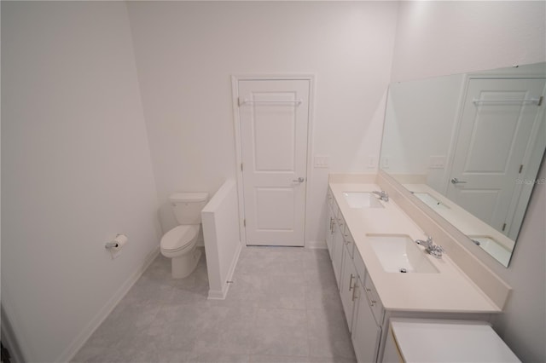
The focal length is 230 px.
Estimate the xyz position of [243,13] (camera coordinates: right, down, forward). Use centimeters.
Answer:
(-29, -165, 225)

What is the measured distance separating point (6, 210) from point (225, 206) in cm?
147

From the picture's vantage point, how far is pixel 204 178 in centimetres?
276

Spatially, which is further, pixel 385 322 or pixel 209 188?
pixel 209 188

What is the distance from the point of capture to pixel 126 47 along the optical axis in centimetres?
229

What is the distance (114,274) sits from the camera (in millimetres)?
2133

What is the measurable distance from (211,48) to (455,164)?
2.36 metres

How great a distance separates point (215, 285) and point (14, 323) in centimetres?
128

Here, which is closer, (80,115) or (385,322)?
(385,322)

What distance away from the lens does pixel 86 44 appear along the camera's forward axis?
1.84 meters

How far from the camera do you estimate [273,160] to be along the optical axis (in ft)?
8.74

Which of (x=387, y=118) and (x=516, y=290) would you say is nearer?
(x=516, y=290)

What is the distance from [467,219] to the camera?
1325 millimetres

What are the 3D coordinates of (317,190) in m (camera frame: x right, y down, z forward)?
(0.54, 0.11, 2.76)

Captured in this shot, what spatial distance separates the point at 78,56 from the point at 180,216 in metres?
1.71

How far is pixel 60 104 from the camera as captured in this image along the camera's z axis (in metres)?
1.64

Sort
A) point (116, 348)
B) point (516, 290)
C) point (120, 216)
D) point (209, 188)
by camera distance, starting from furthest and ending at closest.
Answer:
point (209, 188) → point (120, 216) → point (116, 348) → point (516, 290)

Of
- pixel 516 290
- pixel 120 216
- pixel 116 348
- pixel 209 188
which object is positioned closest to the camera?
pixel 516 290

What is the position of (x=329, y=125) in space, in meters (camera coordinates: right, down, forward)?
(0.62, -0.62, 2.53)

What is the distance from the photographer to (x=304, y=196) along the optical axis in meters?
2.78

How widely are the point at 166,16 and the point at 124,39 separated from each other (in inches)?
18.5

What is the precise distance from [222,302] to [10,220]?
160 cm

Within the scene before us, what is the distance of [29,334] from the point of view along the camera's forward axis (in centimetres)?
142
